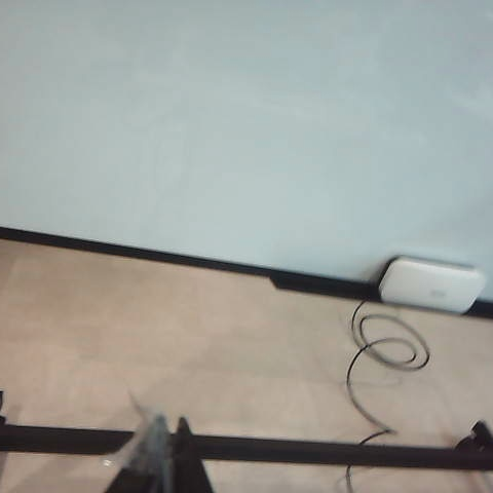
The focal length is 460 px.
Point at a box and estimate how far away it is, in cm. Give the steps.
Location: (431, 286)
Endpoints: (382, 278), (481, 292)
Apparent size = sqrt((481 - 382)^2 + (292 - 278)^2) = 100 px
True size ≈ 13.4 cm
Depth = focal length * true size / apparent size = 460 * 13.4 / 100 = 61.6 cm
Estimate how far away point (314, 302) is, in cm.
173.8
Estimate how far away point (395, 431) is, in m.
1.302
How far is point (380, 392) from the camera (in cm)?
141.7
